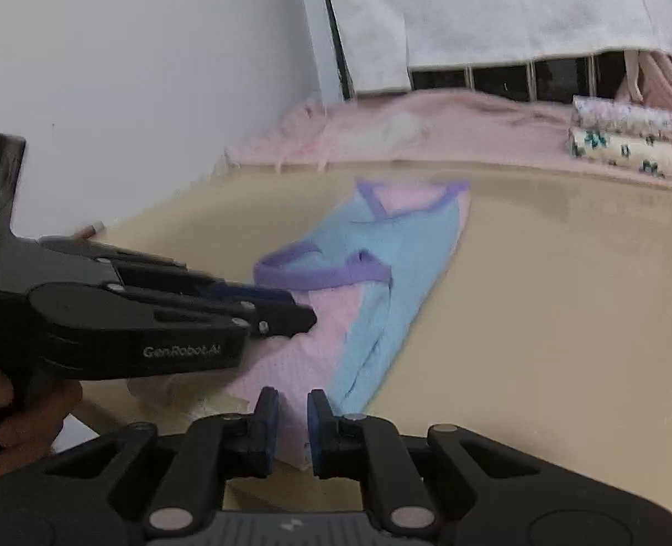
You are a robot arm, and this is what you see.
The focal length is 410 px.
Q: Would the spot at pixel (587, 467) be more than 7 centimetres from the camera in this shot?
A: yes
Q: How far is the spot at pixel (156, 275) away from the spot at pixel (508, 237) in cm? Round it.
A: Around 28 centimetres, point to point.
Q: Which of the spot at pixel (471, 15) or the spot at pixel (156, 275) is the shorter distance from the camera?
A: That would be the spot at pixel (156, 275).
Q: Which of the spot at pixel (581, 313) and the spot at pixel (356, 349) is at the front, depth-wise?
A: The spot at pixel (356, 349), it seems.
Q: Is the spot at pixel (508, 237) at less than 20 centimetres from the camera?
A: no
